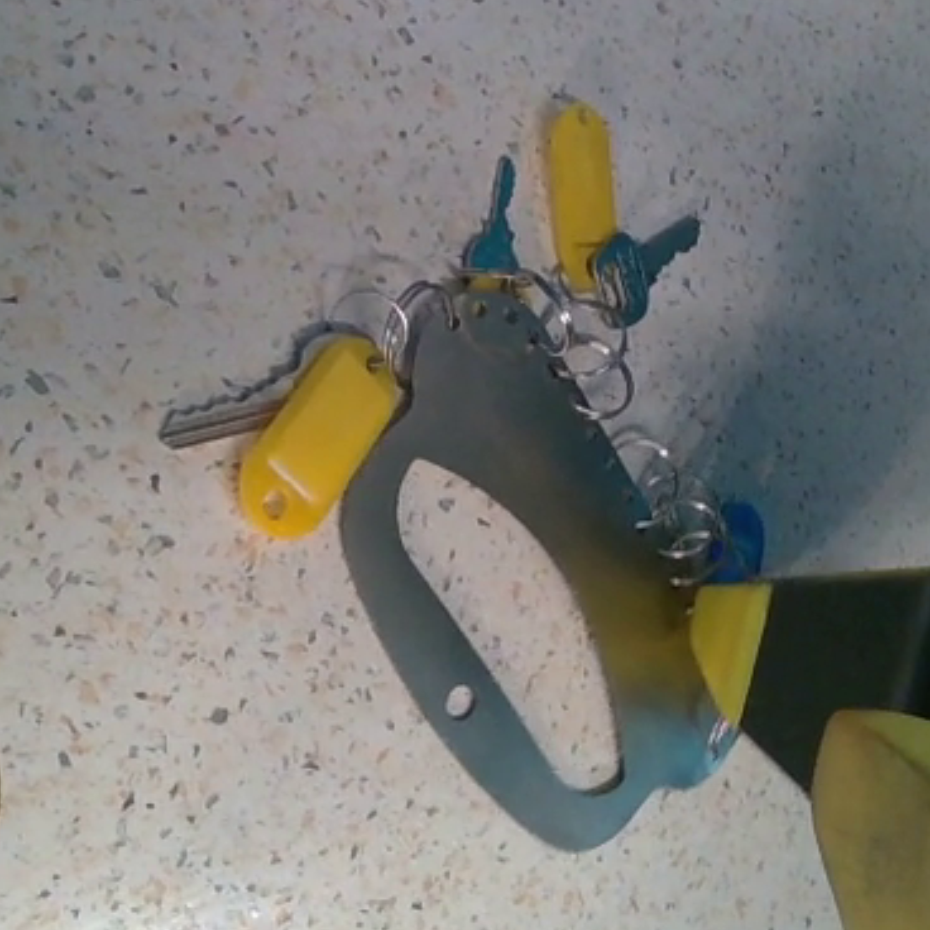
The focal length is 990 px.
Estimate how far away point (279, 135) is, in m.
0.216
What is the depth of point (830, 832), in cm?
9.1
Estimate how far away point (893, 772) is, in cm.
7.9
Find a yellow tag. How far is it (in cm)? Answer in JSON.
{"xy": [307, 456], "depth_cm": 20.2}
